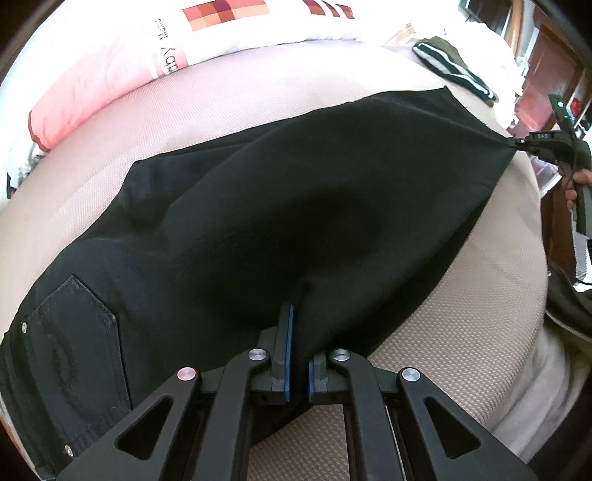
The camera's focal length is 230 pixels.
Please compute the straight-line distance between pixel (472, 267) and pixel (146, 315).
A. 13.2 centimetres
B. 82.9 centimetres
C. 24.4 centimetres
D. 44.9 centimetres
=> C. 24.4 centimetres
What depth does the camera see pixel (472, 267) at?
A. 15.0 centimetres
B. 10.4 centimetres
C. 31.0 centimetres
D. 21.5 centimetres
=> A. 15.0 centimetres
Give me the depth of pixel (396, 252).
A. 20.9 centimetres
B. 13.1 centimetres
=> B. 13.1 centimetres
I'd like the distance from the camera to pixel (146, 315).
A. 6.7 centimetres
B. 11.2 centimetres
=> B. 11.2 centimetres
